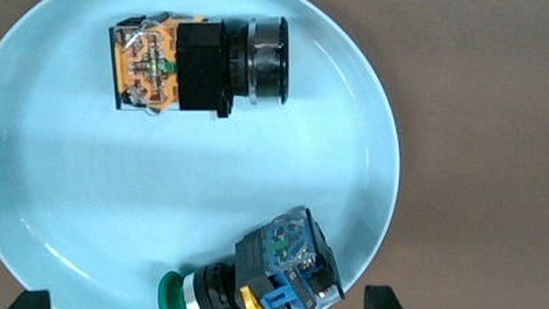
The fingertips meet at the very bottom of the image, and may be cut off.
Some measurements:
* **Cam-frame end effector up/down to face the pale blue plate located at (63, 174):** Up
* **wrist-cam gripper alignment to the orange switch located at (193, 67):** Left 0.01 metres; up 0.07 metres
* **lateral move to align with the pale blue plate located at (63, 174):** Left 0.07 metres
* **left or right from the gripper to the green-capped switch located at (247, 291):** Right
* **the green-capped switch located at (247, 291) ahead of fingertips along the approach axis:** 0.06 metres
